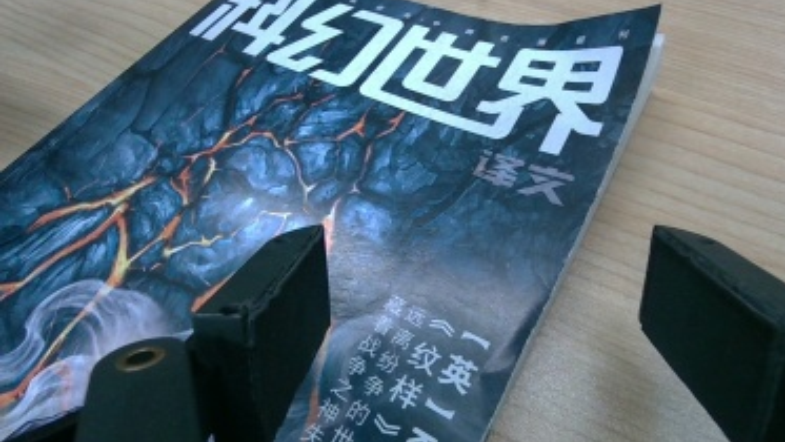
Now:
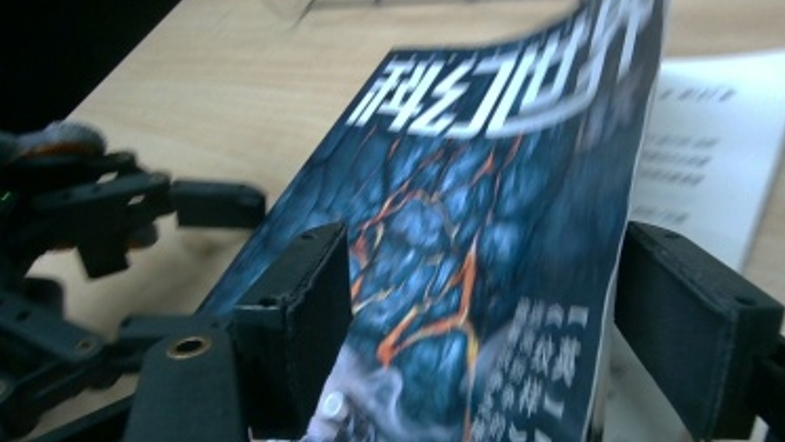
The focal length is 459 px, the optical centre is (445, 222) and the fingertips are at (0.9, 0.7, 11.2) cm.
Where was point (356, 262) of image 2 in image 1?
[176, 196]
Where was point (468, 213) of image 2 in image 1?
[328, 172]
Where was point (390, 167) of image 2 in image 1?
[236, 96]
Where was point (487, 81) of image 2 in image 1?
[367, 31]
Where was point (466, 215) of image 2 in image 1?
[325, 173]
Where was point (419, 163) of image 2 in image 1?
[274, 98]
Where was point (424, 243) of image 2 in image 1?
[268, 189]
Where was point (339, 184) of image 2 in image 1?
[168, 103]
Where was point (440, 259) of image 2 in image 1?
[289, 213]
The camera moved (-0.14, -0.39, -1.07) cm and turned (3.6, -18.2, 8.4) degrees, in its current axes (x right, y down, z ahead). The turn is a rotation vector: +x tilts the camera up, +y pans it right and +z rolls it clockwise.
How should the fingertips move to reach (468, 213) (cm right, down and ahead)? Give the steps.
Same point in image 1: (328, 172)
Lens distortion: small
Corrected for the turn = (328, 172) rotated by (-3.6, 18.2, -8.4) degrees = (472, 209)
Disparity in x = 472 - 468 = 4 px, too small to triangulate
Depth by eye ≈ 16.0 cm
Right of the camera = (x - centre x) × depth / focal length = (468 - 445) × 16.0 / 459 = 0.8 cm
Down from the camera = (y - centre y) × depth / focal length = (213 - 222) × 16.0 / 459 = -0.3 cm
From the fingertips = (right, down, depth) - fingertips = (0.8, -0.3, 16.0) - (0.9, 0.7, 11.2) = (-0.1, -1.0, 4.8) cm
Would the fingertips close on that exact spot? no
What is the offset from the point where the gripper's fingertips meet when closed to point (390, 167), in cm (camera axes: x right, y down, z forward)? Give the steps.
Same point in image 1: (236, 96)
Lens distortion: small, but the point shifts too little to triangulate reliably
Depth by eye ≈ 19.3 cm
Right of the camera = (x - centre x) × depth / focal length = (390 - 445) × 19.3 / 459 = -2.3 cm
Down from the camera = (y - centre y) × depth / focal length = (167 - 222) × 19.3 / 459 = -2.3 cm
From the fingertips = (right, down, depth) - fingertips = (-2.3, -2.3, 19.3) - (0.9, 0.7, 11.2) = (-3.2, -3.0, 8.1) cm
Would the fingertips close on that exact spot? no
